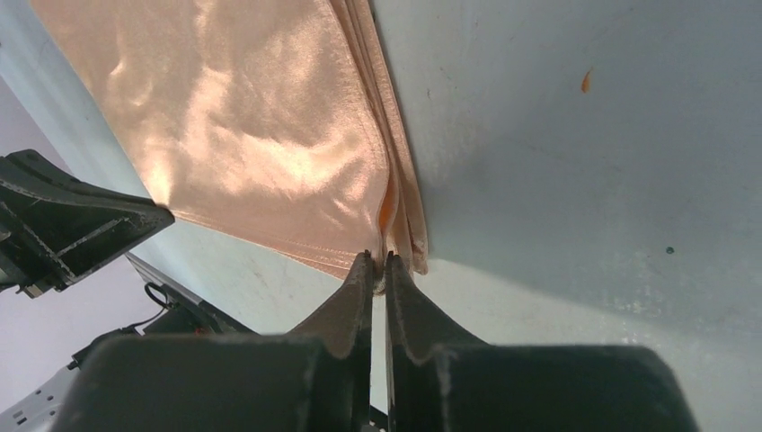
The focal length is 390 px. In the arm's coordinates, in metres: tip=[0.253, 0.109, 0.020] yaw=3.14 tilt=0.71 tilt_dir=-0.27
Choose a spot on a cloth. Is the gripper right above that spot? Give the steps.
Cloth: at (239, 85)
Where the gripper would land: (395, 246)
Offset right in the image ≈ -0.084 m
Offset up in the image ≈ 0.045 m
Image right, in the arm's axes = (cos(yaw), sin(yaw)) = (cos(3.14), sin(3.14)) = (-1.000, 0.002)
Image up, in the arm's axes = (-sin(yaw), cos(yaw)) = (-0.002, -1.000)
Move = offset right × image right + offset up × image up = -0.084 × (-1.000, 0.002) + 0.045 × (-0.002, -1.000) = (0.084, -0.045) m
New position = tip + move = (0.253, 0.109) + (0.084, -0.045) = (0.337, 0.064) m
Distance to move = √(0.084² + (-0.045)²) = 0.095 m
Lined up (within 0.02 m)? 0.095 ≥ 0.02, so no
